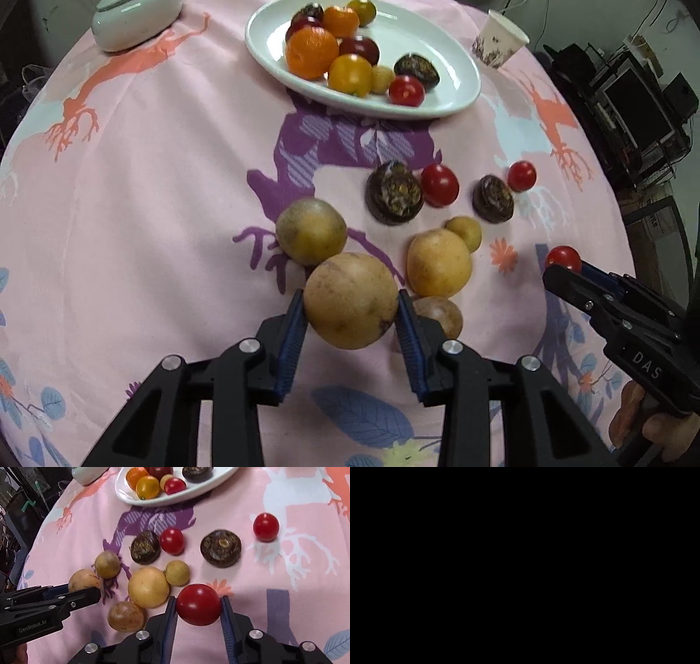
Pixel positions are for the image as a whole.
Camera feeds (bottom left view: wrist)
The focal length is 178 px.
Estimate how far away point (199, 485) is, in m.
0.213
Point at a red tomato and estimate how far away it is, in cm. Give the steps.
Location: (199, 604)
Endpoints: (176, 605), (221, 605)
Size in the image = 221 - 176 = 45 px
True size ≈ 2.9 cm
Depth = focal length * true size / size in the image = 178 * 2.9 / 45 = 11.5 cm
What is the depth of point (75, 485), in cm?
44.6
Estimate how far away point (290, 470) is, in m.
0.231
